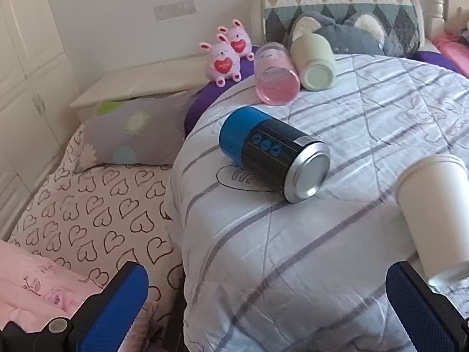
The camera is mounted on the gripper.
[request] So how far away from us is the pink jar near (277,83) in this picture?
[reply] 42.0 cm
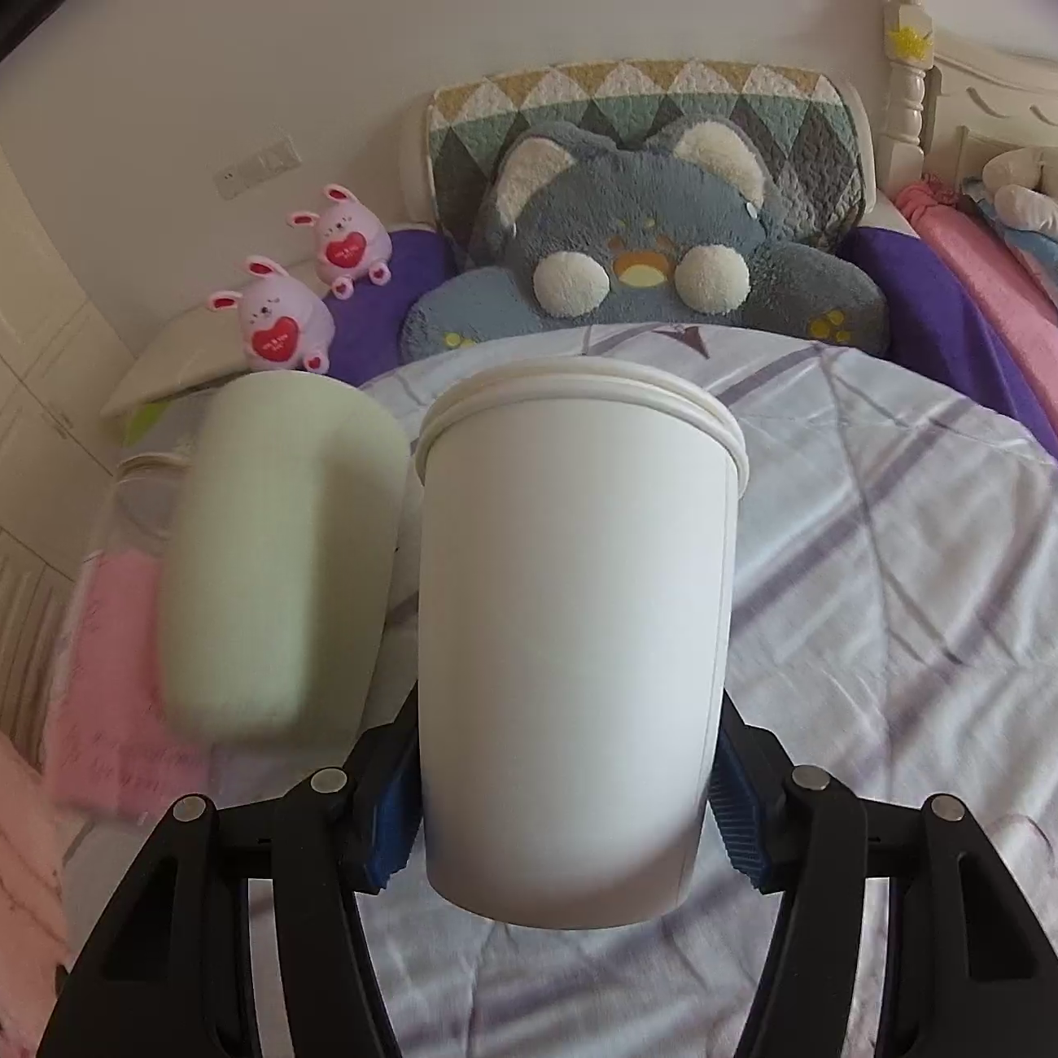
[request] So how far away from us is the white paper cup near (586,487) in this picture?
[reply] 7.8 cm
